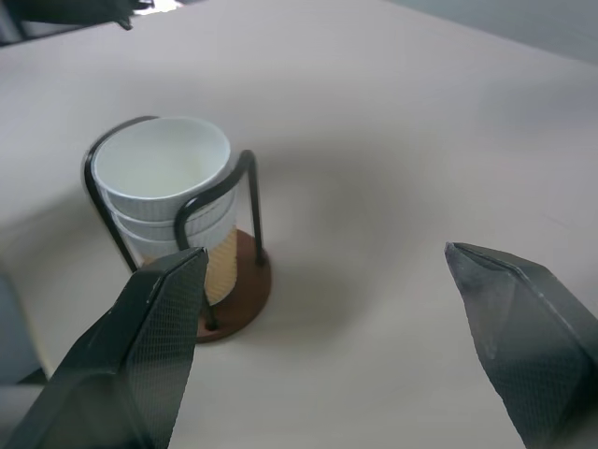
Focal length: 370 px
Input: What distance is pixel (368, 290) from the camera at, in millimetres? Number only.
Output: 299
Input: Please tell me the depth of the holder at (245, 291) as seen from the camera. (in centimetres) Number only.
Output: 28.8
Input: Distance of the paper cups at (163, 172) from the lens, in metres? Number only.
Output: 0.199
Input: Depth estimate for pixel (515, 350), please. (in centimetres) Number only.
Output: 7.2
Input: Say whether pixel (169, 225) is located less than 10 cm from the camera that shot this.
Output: no
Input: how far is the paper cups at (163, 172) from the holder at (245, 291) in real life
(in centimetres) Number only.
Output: 12.3
